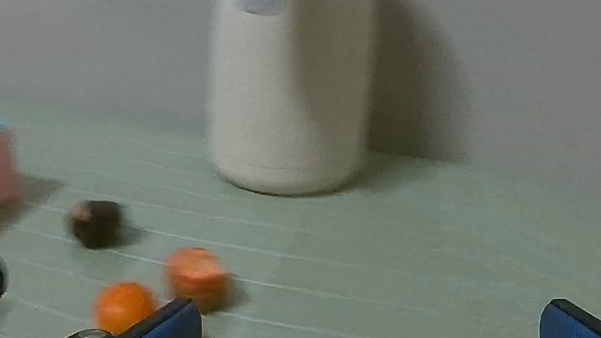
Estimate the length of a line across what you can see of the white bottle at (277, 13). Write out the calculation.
True size ≈ 12.0 cm
Opposite edges: (215, 10), (373, 19)
Size in the image = √((373 − 215)² + (19 − 10)²) = 158 px
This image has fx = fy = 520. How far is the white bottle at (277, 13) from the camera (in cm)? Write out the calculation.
Depth = focal length × true size ÷ size in the image = 520 × 12.0 ÷ 158 = 39.5 cm
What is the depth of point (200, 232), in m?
0.337
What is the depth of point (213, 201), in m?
0.378
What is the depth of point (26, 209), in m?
0.328
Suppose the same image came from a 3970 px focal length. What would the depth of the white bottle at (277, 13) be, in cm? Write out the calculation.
Depth = focal length × true size ÷ size in the image = 3970 × 12.0 ÷ 158 = 301.5 cm
